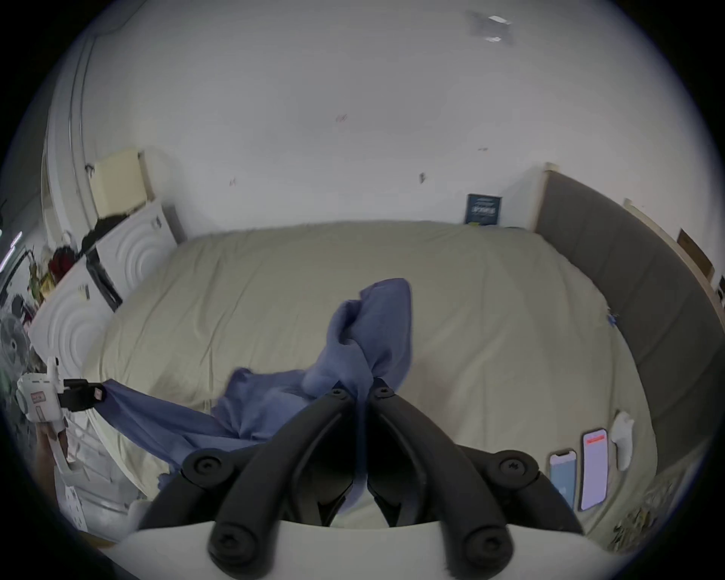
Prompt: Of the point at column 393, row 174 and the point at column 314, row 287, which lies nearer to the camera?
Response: the point at column 314, row 287

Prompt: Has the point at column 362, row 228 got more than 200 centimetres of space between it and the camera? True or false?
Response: false

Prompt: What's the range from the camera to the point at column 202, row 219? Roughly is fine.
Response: roughly 111 centimetres

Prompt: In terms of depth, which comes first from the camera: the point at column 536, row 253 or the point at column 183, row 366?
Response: the point at column 183, row 366

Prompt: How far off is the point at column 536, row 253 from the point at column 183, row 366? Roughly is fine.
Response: roughly 114 centimetres

